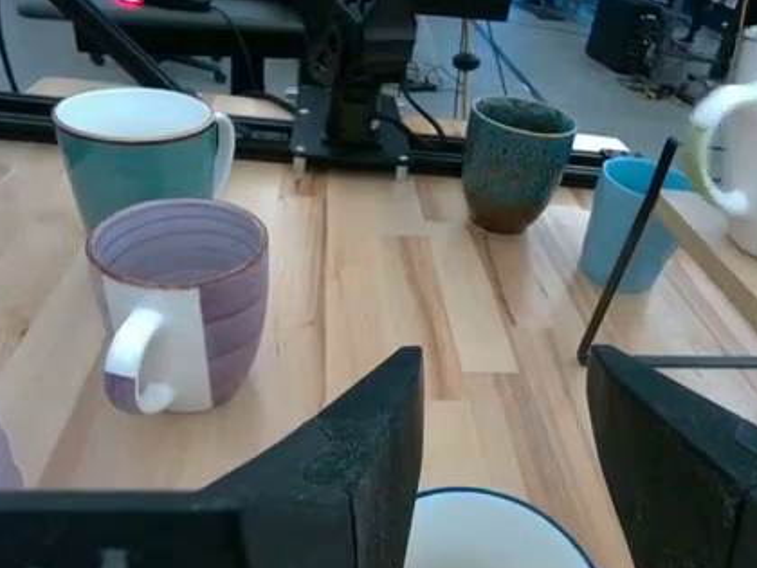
(1) Someone named the side of the green mug at x=143, y=136 that the dark mug at x=527, y=148 is on and got it wrong. Which side did they name, left or right?
Solution: left
(2) Flicking between left and right images of a stereo camera here, which would appear to jump more: the white handle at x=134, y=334 or the dark mug at x=527, y=148?
Solution: the white handle
(3) Rejecting the object shown higher in the frame, which of the blue mug at x=628, y=172 or the white handle would be chosen?
Solution: the white handle
(4) Which of the image's two halves, right or left, should you print if you want the white handle out of the print?
Solution: right
(5) If you stood behind the camera looking the way it points, which hand would be on the side of the blue mug at x=628, y=172: left or right?
Solution: right
(6) Using only one horizontal arrow key, which one, left or right, walks a crosshair from the dark mug at x=527, y=148 onto the white handle?
Solution: left
